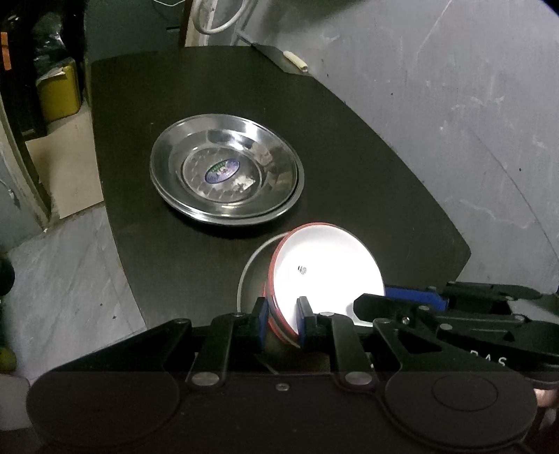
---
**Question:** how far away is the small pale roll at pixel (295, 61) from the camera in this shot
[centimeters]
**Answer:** 53.3 cm

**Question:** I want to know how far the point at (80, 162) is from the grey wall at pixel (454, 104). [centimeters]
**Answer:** 150.4 cm

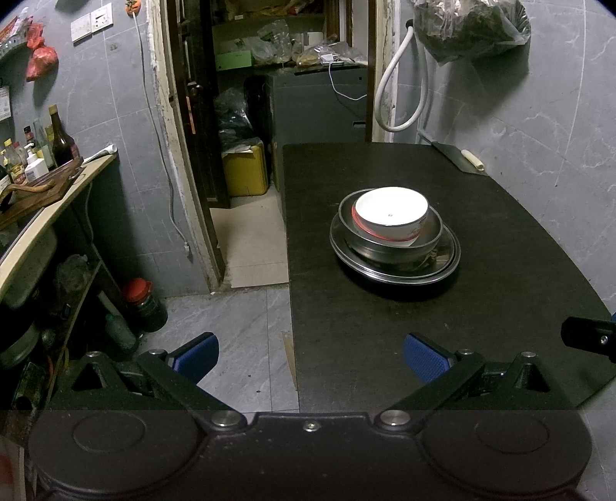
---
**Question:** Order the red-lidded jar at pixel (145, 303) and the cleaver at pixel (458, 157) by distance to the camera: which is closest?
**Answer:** The cleaver

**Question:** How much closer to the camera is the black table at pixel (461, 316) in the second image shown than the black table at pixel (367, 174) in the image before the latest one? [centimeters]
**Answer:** 9.7 cm

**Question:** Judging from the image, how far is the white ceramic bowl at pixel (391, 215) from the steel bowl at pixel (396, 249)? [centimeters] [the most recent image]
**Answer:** 3.9 cm

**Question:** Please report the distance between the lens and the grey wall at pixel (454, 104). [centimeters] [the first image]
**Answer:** 32.4 cm

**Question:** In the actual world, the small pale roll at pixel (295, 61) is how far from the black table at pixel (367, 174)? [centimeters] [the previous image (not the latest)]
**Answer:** 38.3 cm

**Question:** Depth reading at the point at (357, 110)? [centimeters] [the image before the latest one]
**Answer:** 49.4 cm

